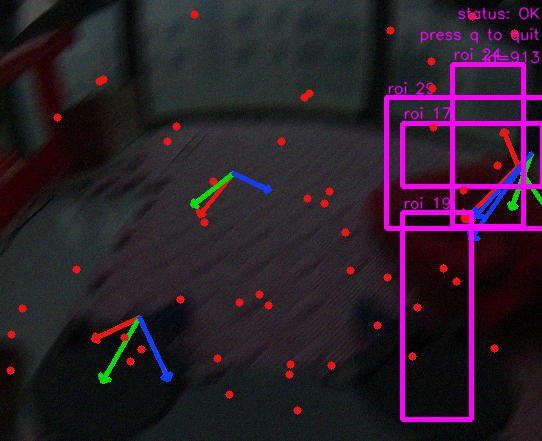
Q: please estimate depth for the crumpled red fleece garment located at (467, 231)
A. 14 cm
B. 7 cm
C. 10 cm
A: A.
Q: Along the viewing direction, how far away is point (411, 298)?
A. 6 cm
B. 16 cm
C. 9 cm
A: B.
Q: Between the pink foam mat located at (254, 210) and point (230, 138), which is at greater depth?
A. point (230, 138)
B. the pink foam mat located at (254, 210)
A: A.
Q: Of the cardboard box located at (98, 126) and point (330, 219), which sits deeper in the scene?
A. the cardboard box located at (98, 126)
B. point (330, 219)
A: A.
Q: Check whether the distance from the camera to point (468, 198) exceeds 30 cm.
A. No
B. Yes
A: A.
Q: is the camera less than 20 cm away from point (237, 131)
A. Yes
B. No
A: B.
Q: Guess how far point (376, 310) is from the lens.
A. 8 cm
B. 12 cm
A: B.
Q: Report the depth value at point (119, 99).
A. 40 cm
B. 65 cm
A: A.
